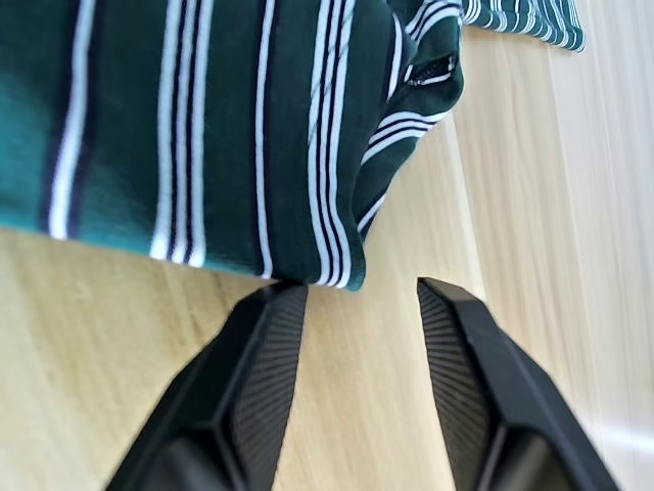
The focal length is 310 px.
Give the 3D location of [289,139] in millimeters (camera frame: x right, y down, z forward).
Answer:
(-13, -38, 96)

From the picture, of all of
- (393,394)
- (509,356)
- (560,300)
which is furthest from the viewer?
(560,300)

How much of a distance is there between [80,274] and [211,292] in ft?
0.11

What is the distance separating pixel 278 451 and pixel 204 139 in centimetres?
8.0

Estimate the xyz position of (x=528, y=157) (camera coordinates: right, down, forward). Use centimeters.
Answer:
(12.7, -6.9, 20.2)

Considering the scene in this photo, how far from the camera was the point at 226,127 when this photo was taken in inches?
3.34

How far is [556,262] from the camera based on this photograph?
22.1 cm

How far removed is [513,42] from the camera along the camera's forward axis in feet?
0.63

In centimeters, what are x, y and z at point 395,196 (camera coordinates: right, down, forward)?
(2.7, -2.9, 13.3)

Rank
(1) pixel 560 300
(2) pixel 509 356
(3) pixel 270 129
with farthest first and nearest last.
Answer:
(1) pixel 560 300
(3) pixel 270 129
(2) pixel 509 356

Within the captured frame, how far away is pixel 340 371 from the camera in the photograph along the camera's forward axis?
12.1cm

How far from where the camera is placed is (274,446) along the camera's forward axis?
0.07m

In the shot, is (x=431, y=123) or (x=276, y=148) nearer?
(x=276, y=148)

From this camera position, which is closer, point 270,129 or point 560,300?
point 270,129

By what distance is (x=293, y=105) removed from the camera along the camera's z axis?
0.10 meters

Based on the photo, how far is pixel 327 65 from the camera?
10.2cm

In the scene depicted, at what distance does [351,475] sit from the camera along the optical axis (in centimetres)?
12.6

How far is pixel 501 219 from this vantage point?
183 mm

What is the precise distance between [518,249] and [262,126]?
0.17 meters

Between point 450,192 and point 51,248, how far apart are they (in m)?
0.16

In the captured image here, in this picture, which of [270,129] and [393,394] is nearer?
[270,129]

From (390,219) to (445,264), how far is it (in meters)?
0.04

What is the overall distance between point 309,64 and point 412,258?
0.09m
